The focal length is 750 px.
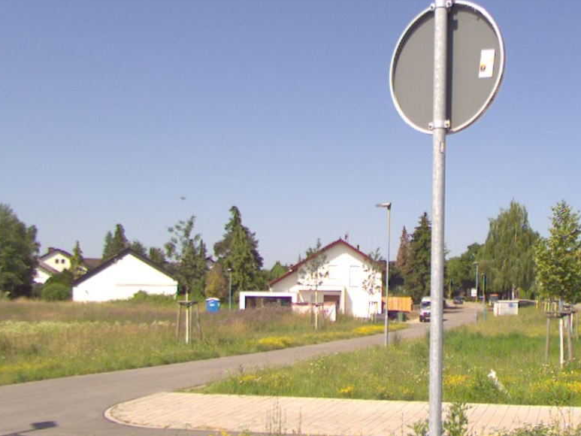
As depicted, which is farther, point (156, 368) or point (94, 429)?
point (156, 368)

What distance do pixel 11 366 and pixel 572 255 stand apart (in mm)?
14292

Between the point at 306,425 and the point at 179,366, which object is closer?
the point at 306,425

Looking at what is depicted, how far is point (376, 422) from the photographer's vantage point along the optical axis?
9.69m

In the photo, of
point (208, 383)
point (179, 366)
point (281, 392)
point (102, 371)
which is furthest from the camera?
point (179, 366)

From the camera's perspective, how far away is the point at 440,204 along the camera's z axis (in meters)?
3.45

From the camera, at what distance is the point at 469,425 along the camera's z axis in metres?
9.30

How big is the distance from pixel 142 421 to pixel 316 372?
18.6ft

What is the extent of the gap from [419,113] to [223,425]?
278 inches

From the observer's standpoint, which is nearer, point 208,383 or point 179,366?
point 208,383

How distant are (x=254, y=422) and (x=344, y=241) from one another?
69.9 meters

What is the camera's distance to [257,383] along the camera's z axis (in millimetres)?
12935

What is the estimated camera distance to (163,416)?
10839 millimetres

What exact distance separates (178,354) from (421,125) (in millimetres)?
19473

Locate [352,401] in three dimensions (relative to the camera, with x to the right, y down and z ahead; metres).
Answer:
(0.98, 2.78, 11.50)

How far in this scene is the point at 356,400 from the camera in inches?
458

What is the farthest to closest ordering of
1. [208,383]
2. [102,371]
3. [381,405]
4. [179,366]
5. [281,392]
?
1. [179,366]
2. [102,371]
3. [208,383]
4. [281,392]
5. [381,405]

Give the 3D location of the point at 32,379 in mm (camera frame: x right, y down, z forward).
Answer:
(-5243, 3214, 15657)

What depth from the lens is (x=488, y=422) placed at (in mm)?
9540

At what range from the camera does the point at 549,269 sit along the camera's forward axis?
758 inches

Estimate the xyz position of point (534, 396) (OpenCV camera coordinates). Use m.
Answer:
(3.79, 2.65, 11.09)

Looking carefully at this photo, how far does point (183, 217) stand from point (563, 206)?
13.6m

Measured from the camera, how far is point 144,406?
11.6 m
